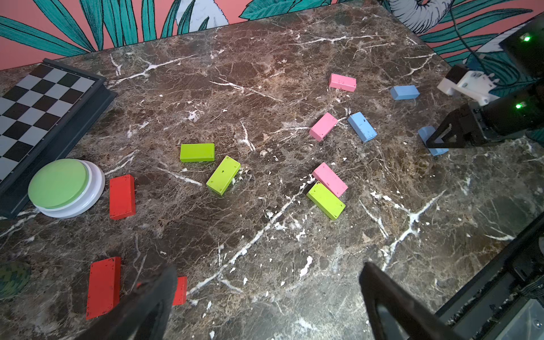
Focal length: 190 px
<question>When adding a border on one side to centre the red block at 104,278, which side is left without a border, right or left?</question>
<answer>right</answer>
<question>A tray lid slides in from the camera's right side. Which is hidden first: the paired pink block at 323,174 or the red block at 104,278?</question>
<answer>the paired pink block</answer>
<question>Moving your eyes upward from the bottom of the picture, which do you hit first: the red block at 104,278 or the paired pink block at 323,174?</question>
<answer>the red block</answer>
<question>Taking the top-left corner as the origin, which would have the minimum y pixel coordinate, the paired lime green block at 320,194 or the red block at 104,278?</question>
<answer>the paired lime green block</answer>
